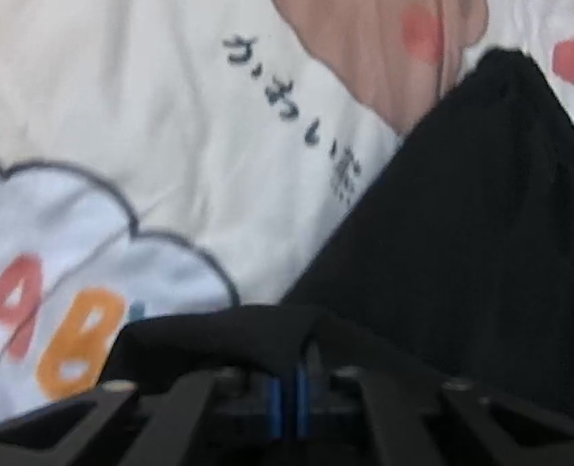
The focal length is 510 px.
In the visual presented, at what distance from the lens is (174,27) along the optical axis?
0.694 ft

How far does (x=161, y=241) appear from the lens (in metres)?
0.211

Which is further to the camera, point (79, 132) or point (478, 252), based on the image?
point (478, 252)

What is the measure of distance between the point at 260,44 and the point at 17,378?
0.612 ft

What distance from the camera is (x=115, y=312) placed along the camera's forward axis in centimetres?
20.1

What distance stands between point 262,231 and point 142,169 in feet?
0.207

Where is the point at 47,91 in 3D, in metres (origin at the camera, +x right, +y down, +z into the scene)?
(-0.096, -0.057, 0.183)

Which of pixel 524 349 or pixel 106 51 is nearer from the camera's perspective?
pixel 106 51

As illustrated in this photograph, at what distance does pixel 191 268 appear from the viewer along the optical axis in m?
0.218

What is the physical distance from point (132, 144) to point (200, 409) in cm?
14.5

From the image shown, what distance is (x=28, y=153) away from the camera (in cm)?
18.0

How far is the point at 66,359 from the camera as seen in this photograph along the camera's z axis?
18.8 cm

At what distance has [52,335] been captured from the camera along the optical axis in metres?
0.186

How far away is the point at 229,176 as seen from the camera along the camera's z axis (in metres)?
0.228

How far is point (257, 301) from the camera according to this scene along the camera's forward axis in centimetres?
23.6

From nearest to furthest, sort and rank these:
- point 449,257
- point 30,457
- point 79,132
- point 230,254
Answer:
point 30,457 < point 79,132 < point 230,254 < point 449,257

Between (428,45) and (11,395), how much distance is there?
289mm

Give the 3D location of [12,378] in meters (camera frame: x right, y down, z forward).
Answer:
(-0.109, 0.059, 0.175)

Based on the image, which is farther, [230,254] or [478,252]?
[478,252]

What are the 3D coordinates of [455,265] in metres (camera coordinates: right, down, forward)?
(0.095, 0.019, 0.277)

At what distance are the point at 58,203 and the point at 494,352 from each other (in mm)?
259

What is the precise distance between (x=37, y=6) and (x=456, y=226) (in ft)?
0.788

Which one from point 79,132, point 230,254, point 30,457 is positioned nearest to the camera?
point 30,457
